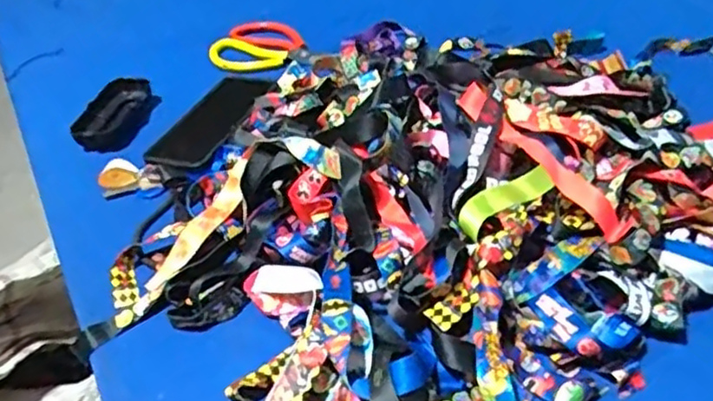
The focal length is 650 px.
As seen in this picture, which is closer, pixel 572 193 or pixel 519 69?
pixel 572 193

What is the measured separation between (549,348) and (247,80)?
477 mm

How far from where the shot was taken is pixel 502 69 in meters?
0.618

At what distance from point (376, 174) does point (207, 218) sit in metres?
0.152

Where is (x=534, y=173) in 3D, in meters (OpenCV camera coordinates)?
(0.137, -0.021, 0.494)

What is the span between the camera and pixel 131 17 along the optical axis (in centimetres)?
133.3

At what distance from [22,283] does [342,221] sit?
629 mm

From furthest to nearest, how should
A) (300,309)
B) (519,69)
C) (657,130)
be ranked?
1. (519,69)
2. (657,130)
3. (300,309)

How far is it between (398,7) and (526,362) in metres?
1.333

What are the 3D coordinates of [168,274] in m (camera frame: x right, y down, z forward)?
(-0.153, 0.061, 0.526)

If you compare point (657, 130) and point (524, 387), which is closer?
point (524, 387)

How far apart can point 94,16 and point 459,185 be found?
983 mm

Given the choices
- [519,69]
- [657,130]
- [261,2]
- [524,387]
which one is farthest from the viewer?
[261,2]

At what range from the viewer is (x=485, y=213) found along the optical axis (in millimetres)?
491

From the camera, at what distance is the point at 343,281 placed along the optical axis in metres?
0.471

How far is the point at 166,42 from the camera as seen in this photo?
4.555ft

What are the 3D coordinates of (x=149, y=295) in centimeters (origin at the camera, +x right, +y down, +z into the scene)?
(-16.6, 7.6, 51.9)

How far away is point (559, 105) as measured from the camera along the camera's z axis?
56.1cm

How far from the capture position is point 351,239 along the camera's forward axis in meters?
0.491

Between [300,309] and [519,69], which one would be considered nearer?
[300,309]

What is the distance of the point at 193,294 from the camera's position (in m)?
0.509

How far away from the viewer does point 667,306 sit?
44.3 cm

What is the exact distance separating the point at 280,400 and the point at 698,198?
0.348m
